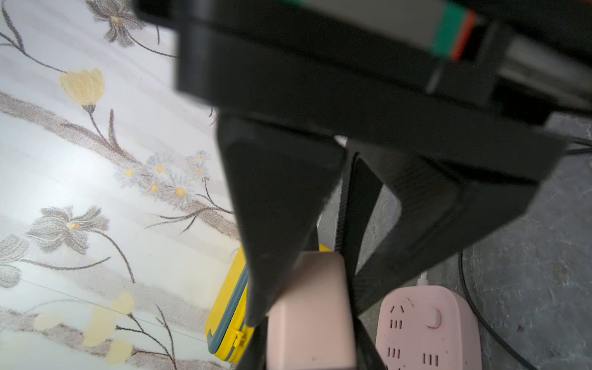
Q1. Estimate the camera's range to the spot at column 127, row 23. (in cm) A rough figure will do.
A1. 61 cm

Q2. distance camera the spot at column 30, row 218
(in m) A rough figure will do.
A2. 0.46 m

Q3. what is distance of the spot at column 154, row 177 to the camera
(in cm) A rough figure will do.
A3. 55 cm

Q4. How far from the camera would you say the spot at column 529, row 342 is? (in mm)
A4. 179 mm

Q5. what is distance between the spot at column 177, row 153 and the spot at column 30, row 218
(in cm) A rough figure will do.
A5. 26 cm

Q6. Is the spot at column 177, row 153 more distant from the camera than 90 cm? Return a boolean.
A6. False

